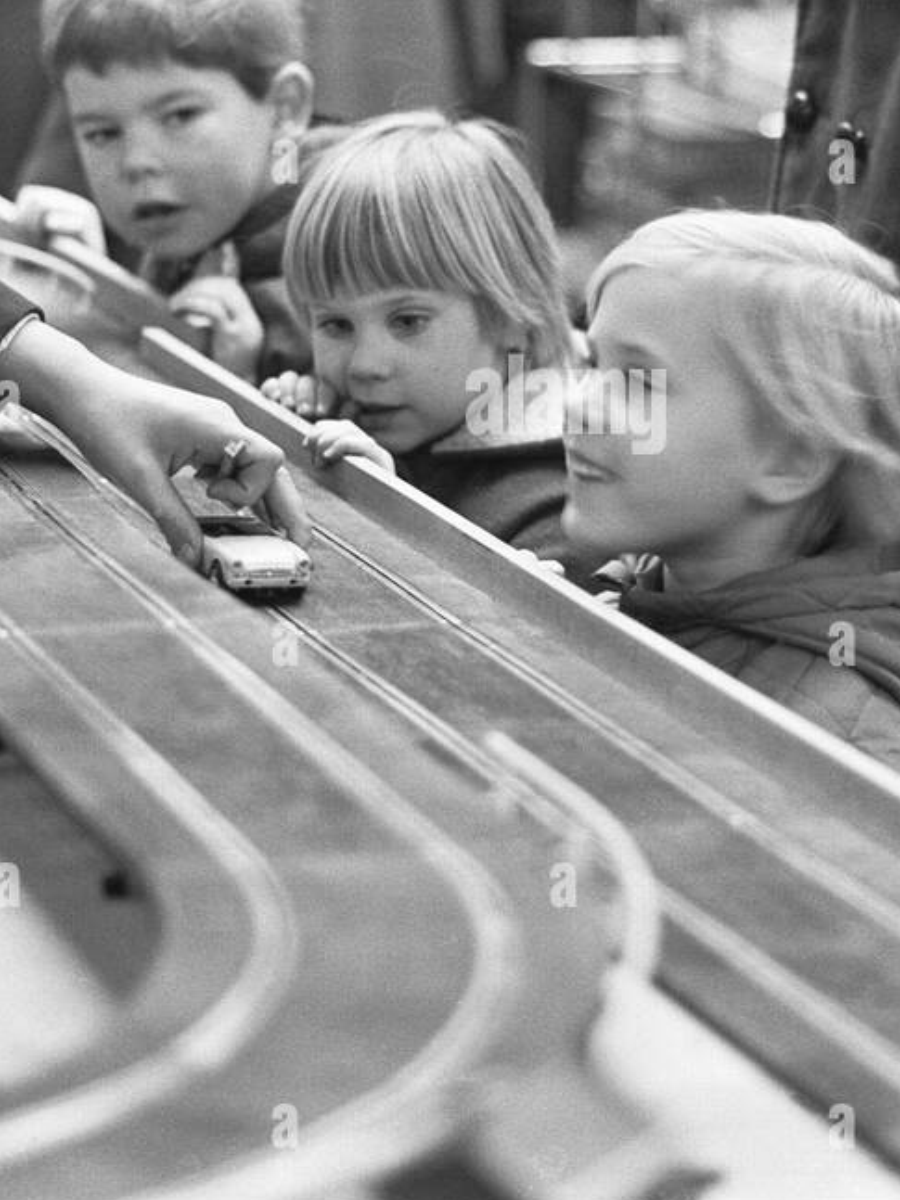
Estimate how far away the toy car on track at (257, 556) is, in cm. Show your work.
Edges: (202, 563), (313, 563)
True span ≈ 7.3 cm
Apparent span = 313 - 202 = 111 px
Focal length ≈ 2900 px
Distance = focal length * true span / apparent span = 2900 * 7.3 / 111 = 190.7 cm
